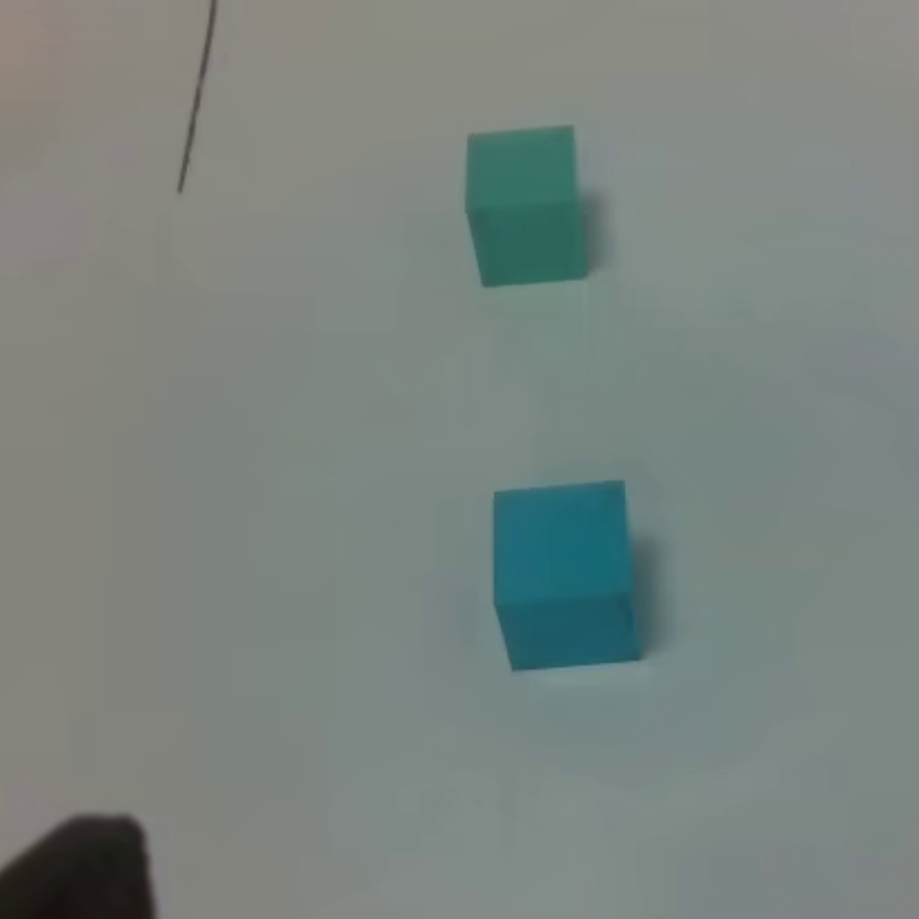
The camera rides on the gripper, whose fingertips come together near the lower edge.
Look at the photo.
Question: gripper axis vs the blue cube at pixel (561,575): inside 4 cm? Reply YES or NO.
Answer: NO

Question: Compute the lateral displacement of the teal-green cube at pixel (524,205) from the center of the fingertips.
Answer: Left by 1.6 cm

